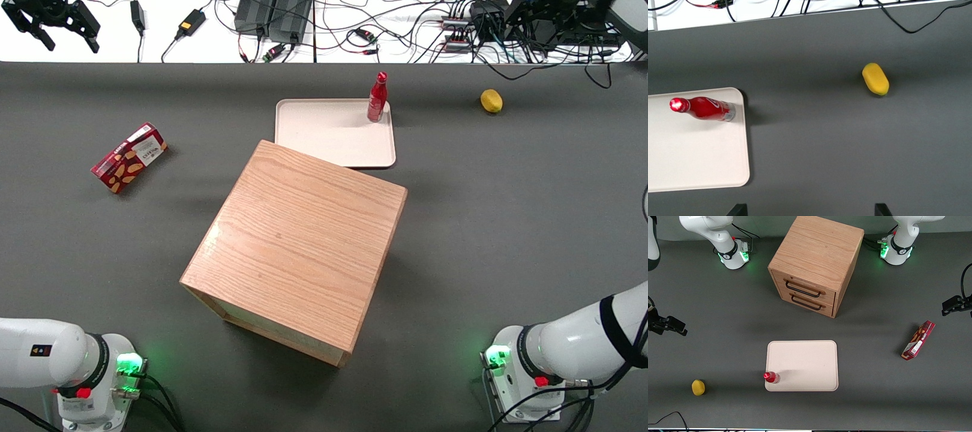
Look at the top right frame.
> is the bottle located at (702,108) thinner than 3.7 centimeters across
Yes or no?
No
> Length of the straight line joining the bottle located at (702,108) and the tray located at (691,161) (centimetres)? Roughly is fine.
About 22 centimeters, straight-line.
